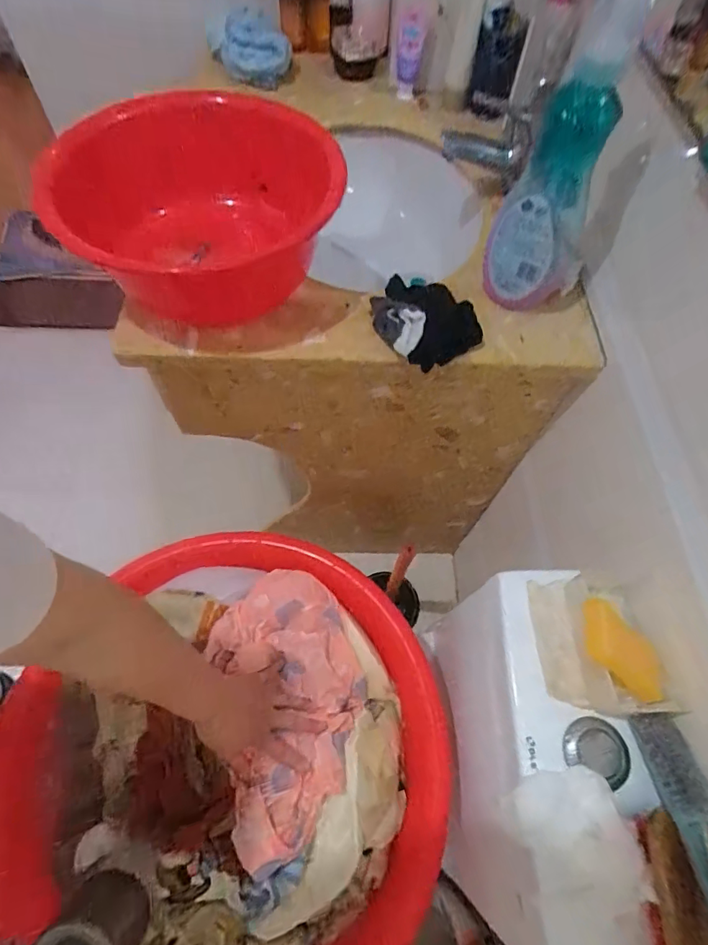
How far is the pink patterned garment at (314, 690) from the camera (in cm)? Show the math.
Endpoints: (264, 575), (303, 850)
True span ≈ 34.8 cm
Span in pixels = √((303 - 264)² + (850 - 575)²) = 278 px
Focal length ≈ 480 px
Depth = focal length × true span / span in pixels = 480 × 34.8 / 278 = 60.1 cm
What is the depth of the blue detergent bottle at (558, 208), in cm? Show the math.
Endpoints: (580, 78), (519, 310)
True span ≈ 25.9 cm
Span in pixels = √((580 - 519)² + (310 - 78)²) = 240 px
Depth = focal length × true span / span in pixels = 480 × 25.9 / 240 = 51.8 cm
